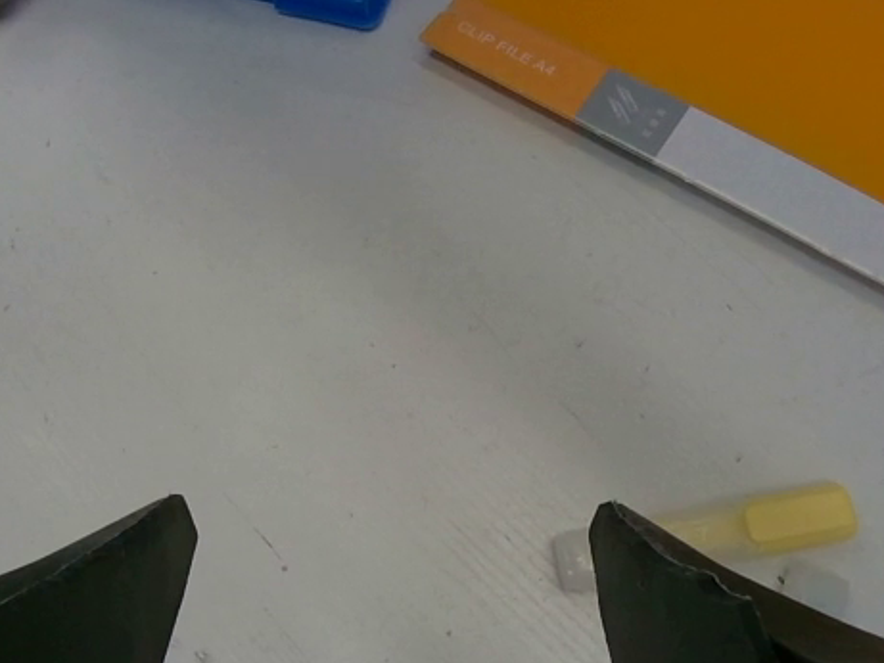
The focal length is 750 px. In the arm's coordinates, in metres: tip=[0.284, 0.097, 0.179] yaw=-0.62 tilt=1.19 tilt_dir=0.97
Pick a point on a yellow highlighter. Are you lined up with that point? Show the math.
Yellow highlighter: at (767, 522)
Spot straight below the gripper: (423, 598)
Error right in the image ≈ 0.134 m
Error up in the image ≈ 0.028 m
Image right, in the arm's axes = (cos(yaw), sin(yaw)) = (cos(-0.62), sin(-0.62)) = (0.814, -0.581)
Image up, in the arm's axes = (-sin(yaw), cos(yaw)) = (0.581, 0.814)
Move = error right × image right + error up × image up = 0.134 × (0.814, -0.581) + 0.028 × (0.581, 0.814) = (0.125, -0.055) m
New position = tip + move = (0.284, 0.097) + (0.125, -0.055) = (0.409, 0.042) m
Distance to move = √(0.125² + (-0.055)²) = 0.137 m
Lined up (within 0.02 m)? 0.137 ≥ 0.02, so no
